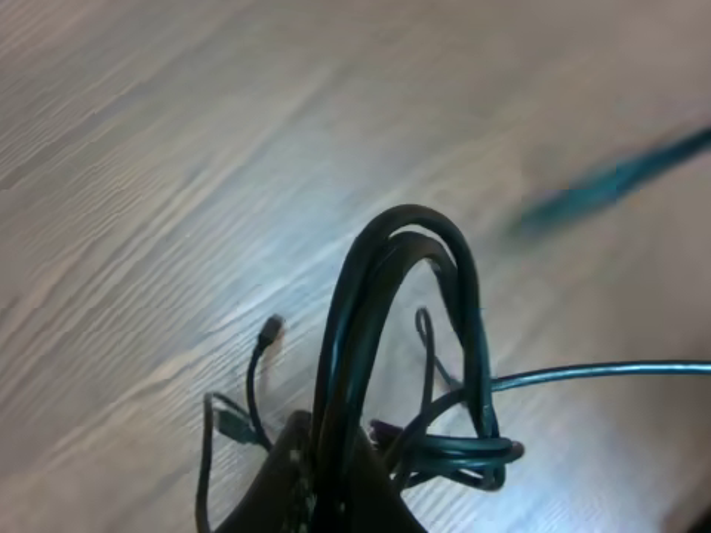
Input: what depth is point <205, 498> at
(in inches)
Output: Estimated at 14.7 in.
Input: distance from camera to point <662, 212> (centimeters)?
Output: 43.9 cm, roughly.
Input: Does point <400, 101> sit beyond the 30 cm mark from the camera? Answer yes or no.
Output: yes
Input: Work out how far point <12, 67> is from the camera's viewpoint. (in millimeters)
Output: Approximately 410 mm.
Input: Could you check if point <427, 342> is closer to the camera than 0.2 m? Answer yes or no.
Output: no
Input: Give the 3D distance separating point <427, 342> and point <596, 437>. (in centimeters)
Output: I'd say 16.0 cm.
